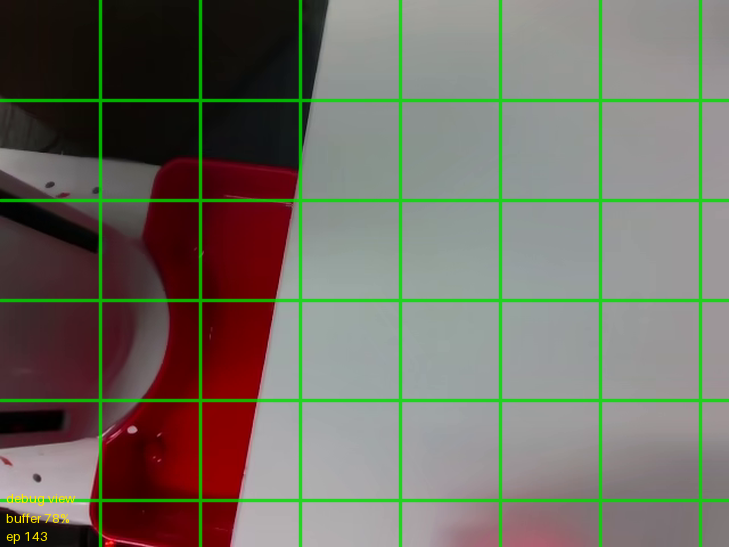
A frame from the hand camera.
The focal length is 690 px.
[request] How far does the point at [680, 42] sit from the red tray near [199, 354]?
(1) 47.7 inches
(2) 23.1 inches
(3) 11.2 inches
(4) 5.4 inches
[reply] (2)
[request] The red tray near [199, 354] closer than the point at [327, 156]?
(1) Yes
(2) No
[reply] (2)
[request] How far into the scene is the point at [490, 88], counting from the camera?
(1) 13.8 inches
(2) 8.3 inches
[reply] (2)
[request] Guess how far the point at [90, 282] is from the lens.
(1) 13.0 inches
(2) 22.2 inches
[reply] (2)
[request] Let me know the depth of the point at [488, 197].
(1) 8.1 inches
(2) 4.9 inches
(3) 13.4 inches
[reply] (1)
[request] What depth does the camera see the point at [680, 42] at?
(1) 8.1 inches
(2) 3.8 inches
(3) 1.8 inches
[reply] (1)
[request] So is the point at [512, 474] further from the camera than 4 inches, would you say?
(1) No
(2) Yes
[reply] (2)
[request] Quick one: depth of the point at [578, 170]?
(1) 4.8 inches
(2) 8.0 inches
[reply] (2)
